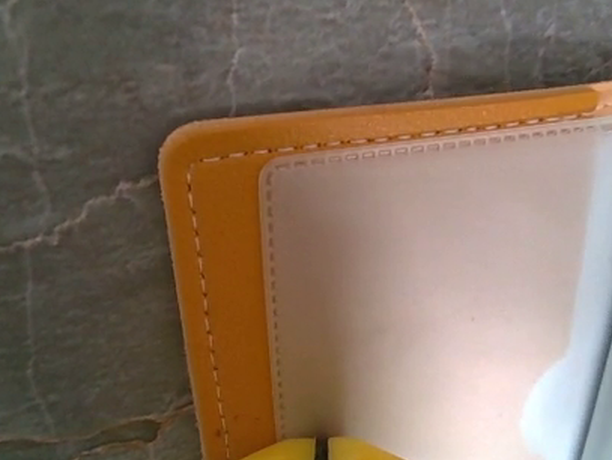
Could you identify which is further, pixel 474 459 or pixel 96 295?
pixel 474 459

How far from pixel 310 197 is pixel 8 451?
0.05 metres

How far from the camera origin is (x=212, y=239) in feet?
0.24

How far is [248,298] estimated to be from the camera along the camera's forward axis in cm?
7.7

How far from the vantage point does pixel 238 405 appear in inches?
3.27

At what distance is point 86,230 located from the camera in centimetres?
7.1

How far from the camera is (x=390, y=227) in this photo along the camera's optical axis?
0.255 ft

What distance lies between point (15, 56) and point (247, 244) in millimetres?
33

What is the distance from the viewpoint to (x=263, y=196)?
72 millimetres

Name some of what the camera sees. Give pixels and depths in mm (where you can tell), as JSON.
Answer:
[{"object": "clear sleeves", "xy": [441, 310]}, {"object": "card holder", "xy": [223, 280], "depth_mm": 75}]

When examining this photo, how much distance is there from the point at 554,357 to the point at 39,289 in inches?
3.02

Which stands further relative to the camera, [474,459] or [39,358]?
[474,459]

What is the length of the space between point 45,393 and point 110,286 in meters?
0.02

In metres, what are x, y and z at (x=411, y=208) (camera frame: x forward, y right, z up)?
(0.077, 0.014, 0.003)

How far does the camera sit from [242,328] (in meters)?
0.08

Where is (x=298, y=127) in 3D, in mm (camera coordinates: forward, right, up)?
(71, -1, 12)

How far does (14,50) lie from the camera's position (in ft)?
0.20
